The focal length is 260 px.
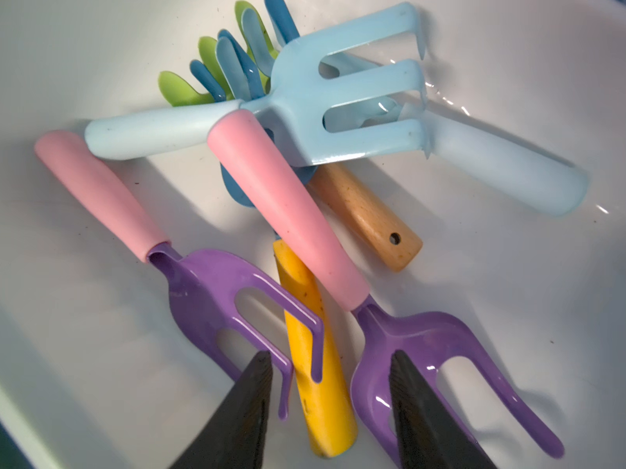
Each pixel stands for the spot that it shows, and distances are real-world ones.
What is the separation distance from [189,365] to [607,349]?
0.22 metres

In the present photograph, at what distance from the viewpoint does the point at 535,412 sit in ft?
0.46

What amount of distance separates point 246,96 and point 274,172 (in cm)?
5.5

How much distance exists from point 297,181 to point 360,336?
0.09 metres

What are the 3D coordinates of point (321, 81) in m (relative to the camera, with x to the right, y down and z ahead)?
(0.004, -0.071, 0.128)

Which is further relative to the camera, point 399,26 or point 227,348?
point 227,348

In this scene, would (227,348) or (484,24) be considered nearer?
(484,24)

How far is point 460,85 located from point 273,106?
0.349ft

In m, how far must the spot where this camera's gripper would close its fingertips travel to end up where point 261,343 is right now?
0.06

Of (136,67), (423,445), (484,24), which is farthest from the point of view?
(136,67)

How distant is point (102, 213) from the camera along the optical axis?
0.475 ft

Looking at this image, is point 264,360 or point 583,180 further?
point 583,180

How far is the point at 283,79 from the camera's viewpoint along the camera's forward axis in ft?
0.43

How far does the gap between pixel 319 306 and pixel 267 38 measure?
0.462 ft

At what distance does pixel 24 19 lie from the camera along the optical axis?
12.3 centimetres

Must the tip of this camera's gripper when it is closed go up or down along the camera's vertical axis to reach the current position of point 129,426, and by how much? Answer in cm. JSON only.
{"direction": "down", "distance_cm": 2.4}

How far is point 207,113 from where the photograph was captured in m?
0.14

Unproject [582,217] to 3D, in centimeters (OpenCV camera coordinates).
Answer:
(14.9, -0.9, 13.9)

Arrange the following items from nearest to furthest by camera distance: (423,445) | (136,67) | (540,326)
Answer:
(423,445) → (540,326) → (136,67)

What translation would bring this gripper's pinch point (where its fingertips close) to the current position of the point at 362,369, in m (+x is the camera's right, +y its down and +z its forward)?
(0.021, 0.015, 0.036)

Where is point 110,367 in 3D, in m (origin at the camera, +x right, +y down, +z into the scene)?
(-0.089, 0.054, 0.121)

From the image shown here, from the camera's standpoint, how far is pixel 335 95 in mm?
127

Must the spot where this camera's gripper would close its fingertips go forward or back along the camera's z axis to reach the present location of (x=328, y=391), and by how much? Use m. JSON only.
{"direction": "forward", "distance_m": 0.035}

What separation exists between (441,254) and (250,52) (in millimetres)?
153

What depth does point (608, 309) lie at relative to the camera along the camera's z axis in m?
0.14

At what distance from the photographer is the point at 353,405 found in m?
0.14

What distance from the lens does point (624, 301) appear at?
0.13 metres
